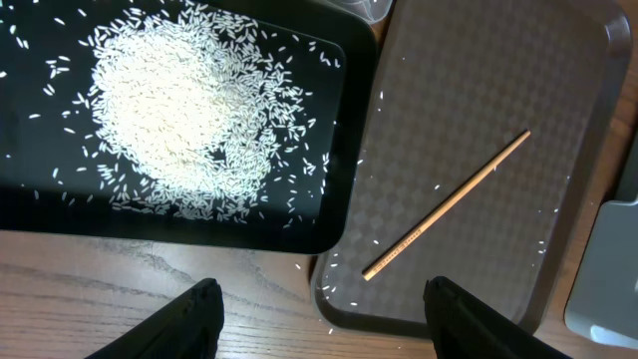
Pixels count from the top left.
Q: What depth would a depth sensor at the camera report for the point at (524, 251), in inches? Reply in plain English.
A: The photo places the point at (524, 251) at a depth of 14.9 in.
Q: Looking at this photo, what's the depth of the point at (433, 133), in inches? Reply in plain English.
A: The camera is separated from the point at (433, 133) by 12.5 in.
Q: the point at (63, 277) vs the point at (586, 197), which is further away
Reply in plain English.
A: Comparing the point at (63, 277) with the point at (586, 197), the object at greater depth is the point at (586, 197).
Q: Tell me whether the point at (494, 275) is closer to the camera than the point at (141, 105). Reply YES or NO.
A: NO.
